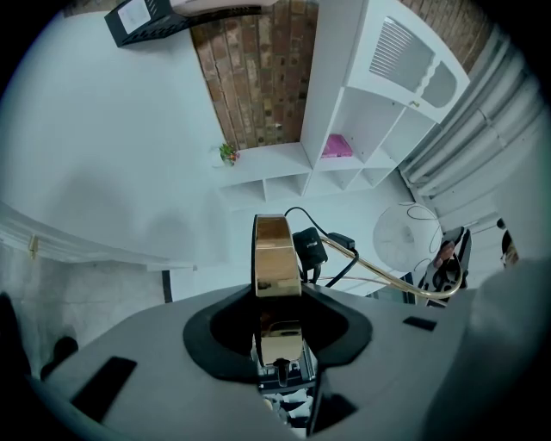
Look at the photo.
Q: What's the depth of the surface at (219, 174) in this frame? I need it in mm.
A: Approx. 614 mm
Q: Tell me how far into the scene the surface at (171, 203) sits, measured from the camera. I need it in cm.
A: Approx. 30 cm
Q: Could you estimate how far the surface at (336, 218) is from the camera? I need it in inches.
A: Approx. 40 in
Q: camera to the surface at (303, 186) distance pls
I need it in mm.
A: Approx. 778 mm
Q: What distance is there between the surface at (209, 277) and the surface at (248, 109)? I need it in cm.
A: Approx. 108 cm
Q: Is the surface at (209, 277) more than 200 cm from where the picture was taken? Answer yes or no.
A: No
